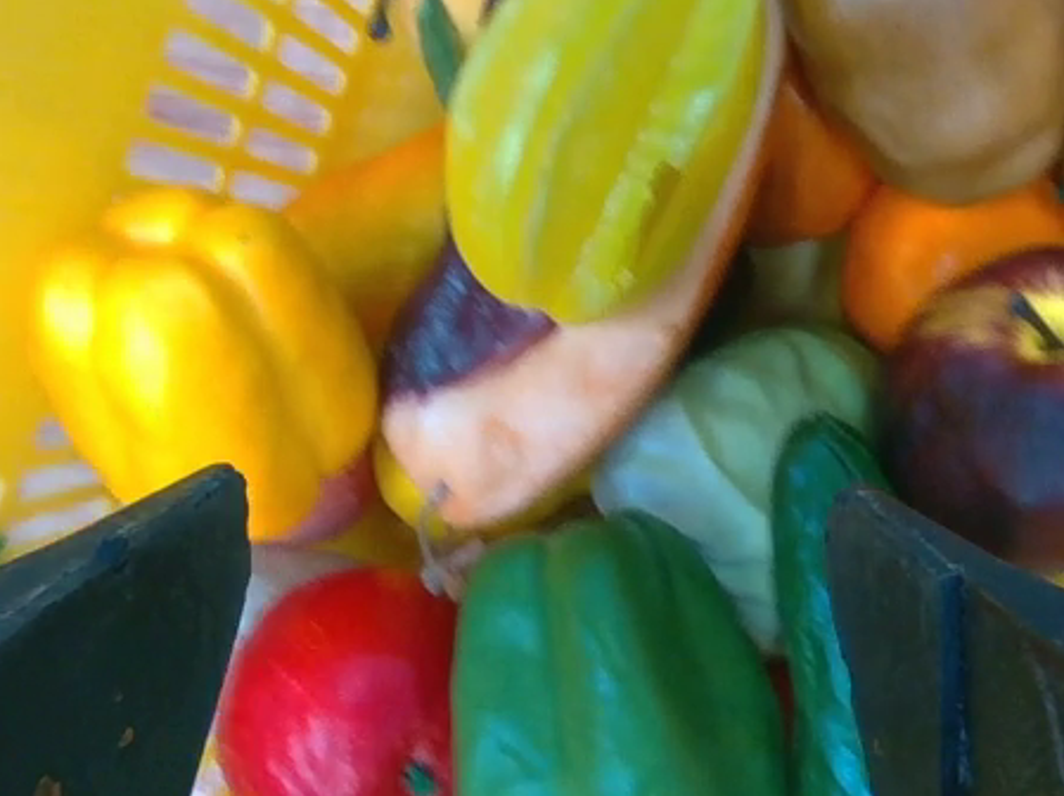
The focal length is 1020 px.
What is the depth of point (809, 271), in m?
0.311
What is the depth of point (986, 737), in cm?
8.8
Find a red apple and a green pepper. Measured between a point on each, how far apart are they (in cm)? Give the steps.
Red apple: pixel (1055, 387), depth ≈ 20.8 cm
Green pepper: pixel (617, 711), depth ≈ 21.3 cm
Offset across the image ≈ 11.3 cm
Depth offset = 21.3 - 20.8 = 0.5 cm
Distance = sqrt(offset across the image^2 + depth offset^2) = sqrt(11.3^2 + 0.5^2) = 11.3 cm
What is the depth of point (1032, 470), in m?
0.210
